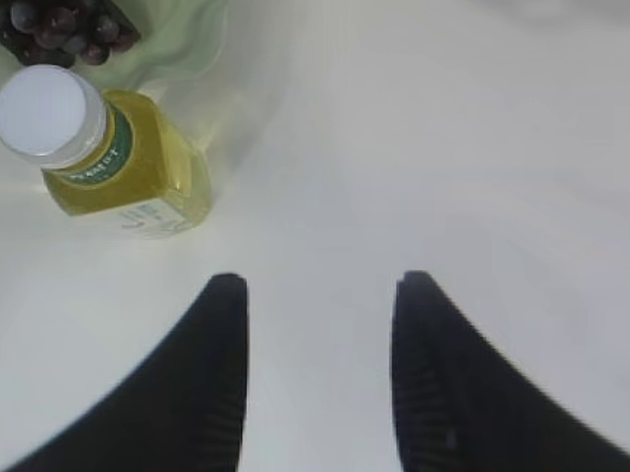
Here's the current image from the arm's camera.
Operator: am i left of the bottle seen at x=113, y=161
Robot: No
Operator: What's the forward offset of the bottle seen at x=113, y=161 from the fingertips along the tool axis (millimeters)? Reply in plain English.
Robot: The gripper's remaining advance to be level with the bottle seen at x=113, y=161 is 196 mm.
